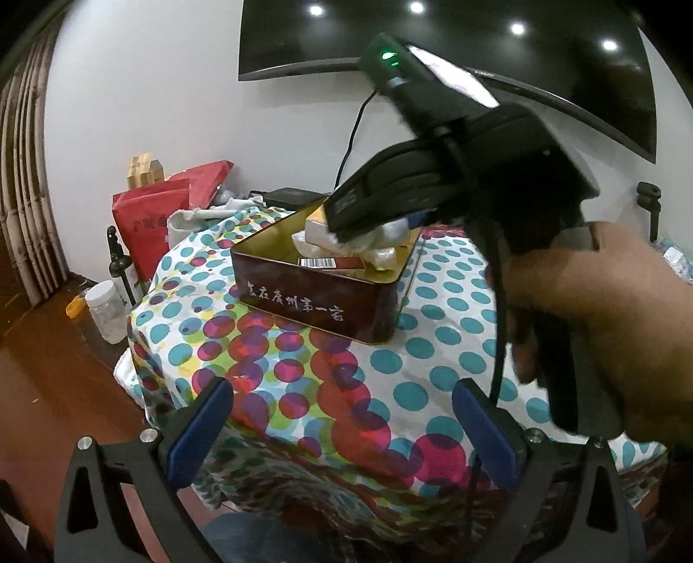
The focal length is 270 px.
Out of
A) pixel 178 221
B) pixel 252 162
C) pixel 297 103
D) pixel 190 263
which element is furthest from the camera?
pixel 252 162

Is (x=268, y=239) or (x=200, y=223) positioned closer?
(x=268, y=239)

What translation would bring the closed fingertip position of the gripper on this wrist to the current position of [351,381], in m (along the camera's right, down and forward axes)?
(0.007, 0.023, 0.049)

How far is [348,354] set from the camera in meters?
0.201

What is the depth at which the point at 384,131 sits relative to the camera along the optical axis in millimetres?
478

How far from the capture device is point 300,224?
32.7 cm

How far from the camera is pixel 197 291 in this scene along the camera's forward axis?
266 millimetres

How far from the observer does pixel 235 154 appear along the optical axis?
586mm

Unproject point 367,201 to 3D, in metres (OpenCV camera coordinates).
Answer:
(0.011, -0.040, 0.105)

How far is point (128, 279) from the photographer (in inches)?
15.23

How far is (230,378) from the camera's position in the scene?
0.175 m

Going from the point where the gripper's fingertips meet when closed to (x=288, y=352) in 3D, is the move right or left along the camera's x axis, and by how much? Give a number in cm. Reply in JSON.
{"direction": "left", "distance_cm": 4.1}

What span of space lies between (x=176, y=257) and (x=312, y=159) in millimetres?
374

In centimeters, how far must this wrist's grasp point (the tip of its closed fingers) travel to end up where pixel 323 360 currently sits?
6.7

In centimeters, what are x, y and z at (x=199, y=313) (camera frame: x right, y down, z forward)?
(-13.9, 1.5, 23.4)

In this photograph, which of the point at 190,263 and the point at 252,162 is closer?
the point at 190,263

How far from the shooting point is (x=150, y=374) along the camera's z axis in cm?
24.4

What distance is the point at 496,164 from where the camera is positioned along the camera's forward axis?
63mm

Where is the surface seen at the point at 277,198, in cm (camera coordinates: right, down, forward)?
(-13.4, -20.8, 51.6)

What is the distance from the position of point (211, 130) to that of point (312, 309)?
26.41 inches

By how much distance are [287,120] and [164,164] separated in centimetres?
47.4

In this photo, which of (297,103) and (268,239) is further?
(297,103)

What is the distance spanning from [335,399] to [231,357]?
0.290 ft

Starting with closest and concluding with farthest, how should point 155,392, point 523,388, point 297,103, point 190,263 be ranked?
1. point 523,388
2. point 155,392
3. point 190,263
4. point 297,103

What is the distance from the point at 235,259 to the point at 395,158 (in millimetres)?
177

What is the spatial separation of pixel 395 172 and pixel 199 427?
115mm

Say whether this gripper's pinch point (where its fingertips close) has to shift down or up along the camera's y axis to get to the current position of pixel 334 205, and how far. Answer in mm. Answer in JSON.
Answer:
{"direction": "up", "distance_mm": 81}
